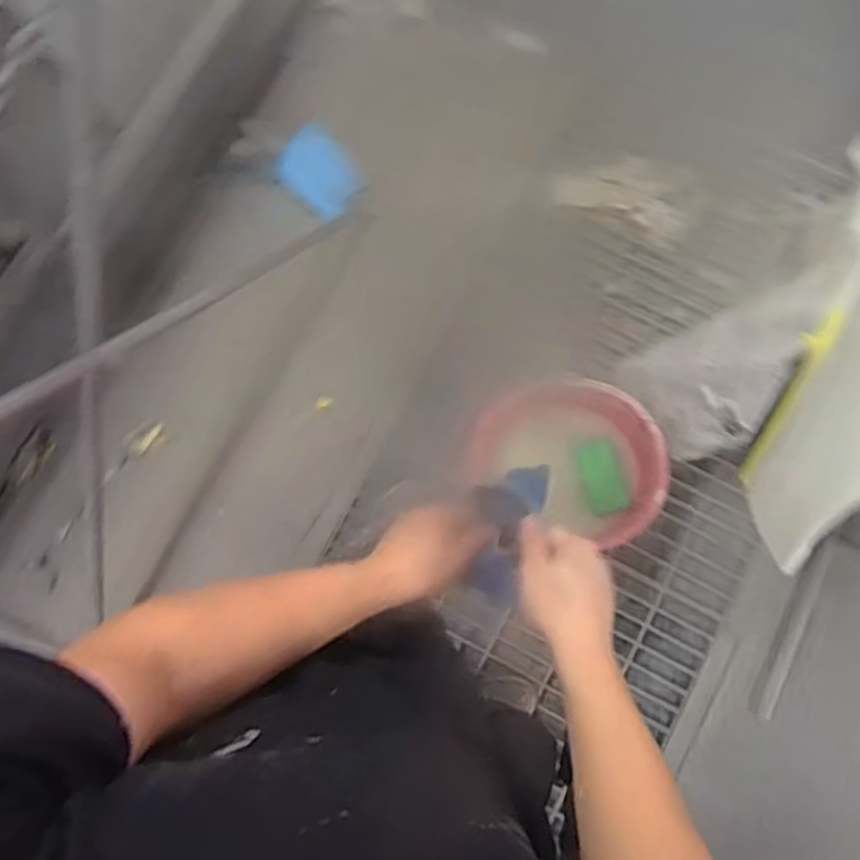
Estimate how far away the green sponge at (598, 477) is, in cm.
136.5
